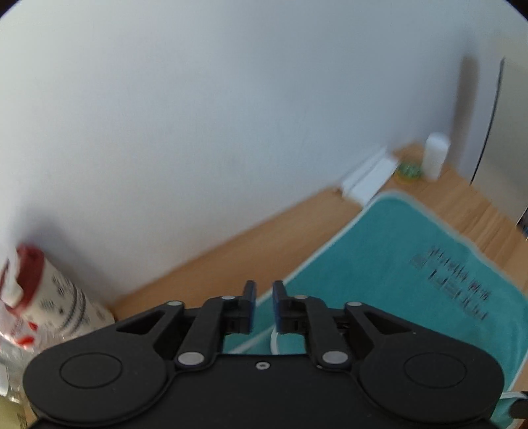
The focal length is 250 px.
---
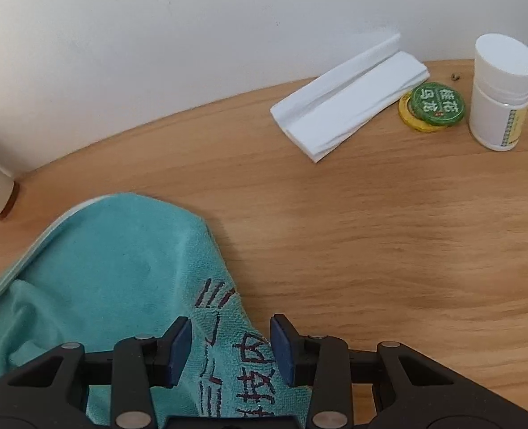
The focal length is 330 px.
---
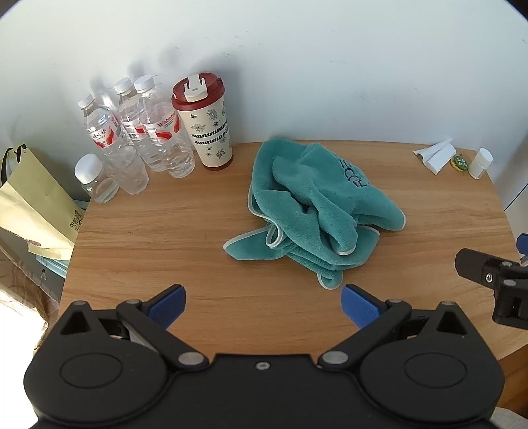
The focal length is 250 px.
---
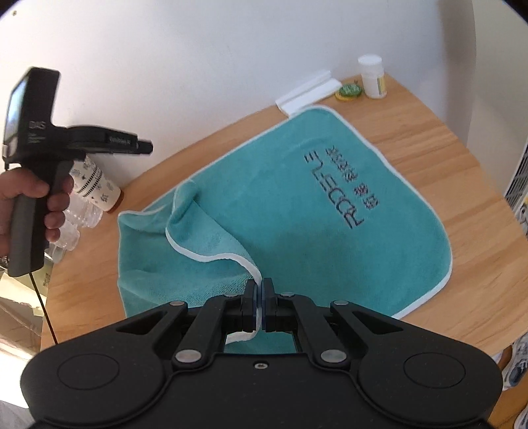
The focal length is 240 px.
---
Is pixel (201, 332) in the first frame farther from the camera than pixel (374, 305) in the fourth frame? Nope
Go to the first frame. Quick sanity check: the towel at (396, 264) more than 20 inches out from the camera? Nope
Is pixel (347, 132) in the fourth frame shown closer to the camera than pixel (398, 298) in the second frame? Nope
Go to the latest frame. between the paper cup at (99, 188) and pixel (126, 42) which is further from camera The paper cup at (99, 188)
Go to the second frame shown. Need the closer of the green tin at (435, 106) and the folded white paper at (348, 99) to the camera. The green tin
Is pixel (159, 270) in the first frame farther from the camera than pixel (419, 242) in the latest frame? Yep
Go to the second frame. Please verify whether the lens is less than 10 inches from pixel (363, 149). Yep
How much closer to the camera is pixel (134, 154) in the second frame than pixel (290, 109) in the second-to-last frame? 6.6 inches
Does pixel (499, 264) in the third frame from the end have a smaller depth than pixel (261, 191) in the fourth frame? Yep
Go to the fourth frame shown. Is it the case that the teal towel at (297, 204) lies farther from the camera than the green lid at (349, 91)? Nope
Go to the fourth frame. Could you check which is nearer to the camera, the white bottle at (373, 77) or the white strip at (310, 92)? The white bottle
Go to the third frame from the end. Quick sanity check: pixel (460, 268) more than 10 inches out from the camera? Nope
